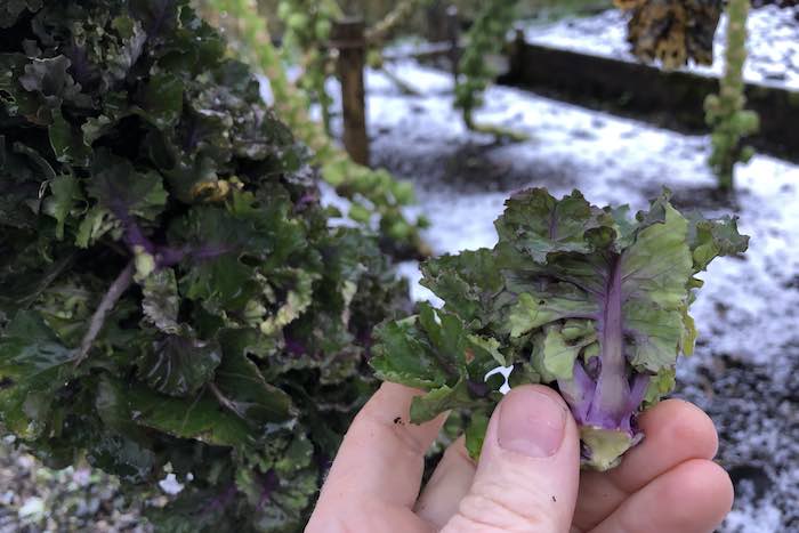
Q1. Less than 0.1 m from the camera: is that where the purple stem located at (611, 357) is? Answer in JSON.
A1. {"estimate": false}

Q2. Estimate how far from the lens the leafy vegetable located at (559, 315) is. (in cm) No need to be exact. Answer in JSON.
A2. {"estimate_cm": 23}

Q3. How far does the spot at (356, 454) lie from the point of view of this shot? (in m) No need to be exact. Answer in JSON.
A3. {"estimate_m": 0.25}

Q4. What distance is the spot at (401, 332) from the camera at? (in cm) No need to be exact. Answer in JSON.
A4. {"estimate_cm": 24}

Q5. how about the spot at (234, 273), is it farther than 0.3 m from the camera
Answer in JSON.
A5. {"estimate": false}

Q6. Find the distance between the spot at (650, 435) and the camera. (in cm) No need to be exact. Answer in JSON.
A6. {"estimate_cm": 24}

